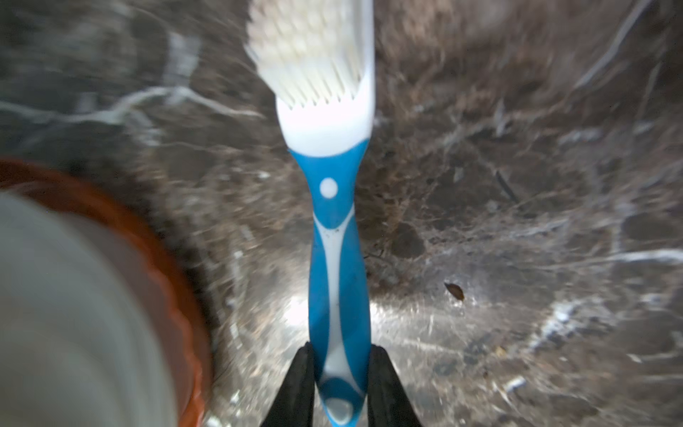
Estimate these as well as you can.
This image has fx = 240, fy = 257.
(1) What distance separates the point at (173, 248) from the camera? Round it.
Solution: About 14cm.
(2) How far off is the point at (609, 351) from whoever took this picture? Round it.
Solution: About 11cm.
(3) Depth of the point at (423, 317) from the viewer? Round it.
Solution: About 12cm.
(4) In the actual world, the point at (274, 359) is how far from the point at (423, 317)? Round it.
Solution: About 9cm.
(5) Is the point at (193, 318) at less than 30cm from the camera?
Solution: Yes.
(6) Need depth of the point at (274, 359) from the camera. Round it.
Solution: About 14cm.
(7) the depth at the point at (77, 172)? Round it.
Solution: About 14cm.
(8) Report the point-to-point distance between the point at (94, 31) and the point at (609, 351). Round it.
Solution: About 29cm.
